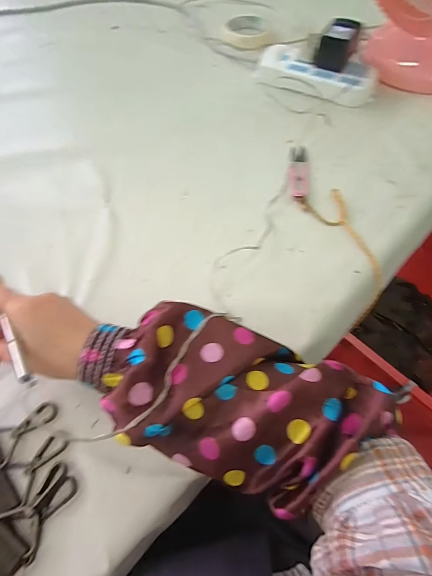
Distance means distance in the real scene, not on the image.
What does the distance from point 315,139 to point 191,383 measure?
1.312 ft

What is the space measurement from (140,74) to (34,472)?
0.632m

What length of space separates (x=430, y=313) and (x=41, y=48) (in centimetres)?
123.2

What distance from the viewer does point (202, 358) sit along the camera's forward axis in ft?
0.844

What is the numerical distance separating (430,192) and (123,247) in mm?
396

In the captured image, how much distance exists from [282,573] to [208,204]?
1.245ft

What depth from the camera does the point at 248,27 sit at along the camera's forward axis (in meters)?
0.603

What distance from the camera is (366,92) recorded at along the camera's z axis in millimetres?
487

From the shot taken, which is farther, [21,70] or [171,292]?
[21,70]

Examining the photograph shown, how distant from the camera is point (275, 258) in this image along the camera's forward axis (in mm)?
377

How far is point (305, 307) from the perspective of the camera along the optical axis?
34.5 cm

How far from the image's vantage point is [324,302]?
34.6cm

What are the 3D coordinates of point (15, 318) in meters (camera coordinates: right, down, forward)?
(-0.160, 0.024, 0.253)

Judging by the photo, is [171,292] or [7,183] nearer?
[171,292]

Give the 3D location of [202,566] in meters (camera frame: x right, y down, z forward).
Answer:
(-0.010, 0.214, 0.242)

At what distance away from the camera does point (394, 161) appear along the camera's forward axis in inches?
17.16

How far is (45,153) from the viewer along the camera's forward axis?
501mm

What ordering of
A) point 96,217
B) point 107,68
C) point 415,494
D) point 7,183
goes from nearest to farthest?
point 415,494, point 96,217, point 7,183, point 107,68

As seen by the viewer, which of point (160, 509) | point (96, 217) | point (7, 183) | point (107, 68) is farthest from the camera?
point (107, 68)

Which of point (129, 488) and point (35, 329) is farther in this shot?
point (129, 488)

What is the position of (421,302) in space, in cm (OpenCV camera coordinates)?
(67.3, 4.8, 103.4)

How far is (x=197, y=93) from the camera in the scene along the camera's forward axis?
1.759 ft

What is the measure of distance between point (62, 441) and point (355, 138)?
53.2 centimetres
